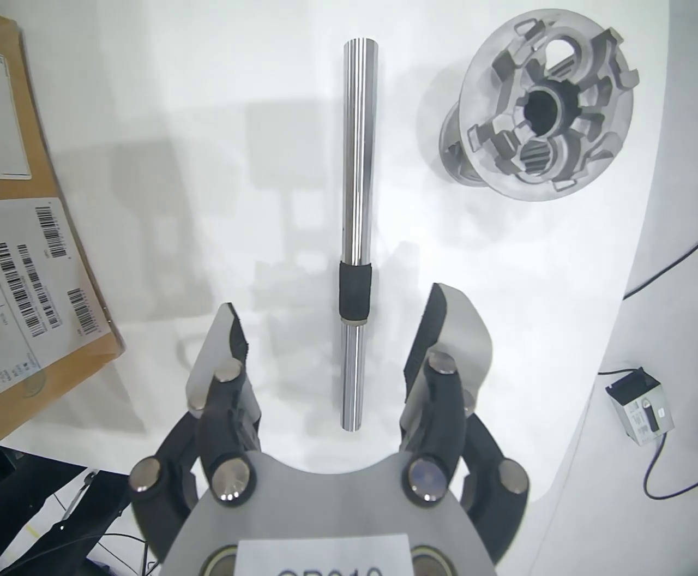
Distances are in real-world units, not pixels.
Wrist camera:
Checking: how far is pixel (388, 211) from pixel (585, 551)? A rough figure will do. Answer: 188 cm
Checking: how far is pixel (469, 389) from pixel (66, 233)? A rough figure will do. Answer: 26 cm
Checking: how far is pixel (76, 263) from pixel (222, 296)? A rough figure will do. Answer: 11 cm
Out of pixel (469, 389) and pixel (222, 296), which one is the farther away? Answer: Pixel (222, 296) is the farther one.
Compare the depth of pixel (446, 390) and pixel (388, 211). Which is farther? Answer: The farther one is pixel (388, 211).
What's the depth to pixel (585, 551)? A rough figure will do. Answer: Looks like 107 cm.
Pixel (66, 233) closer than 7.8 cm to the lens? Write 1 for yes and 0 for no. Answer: 0
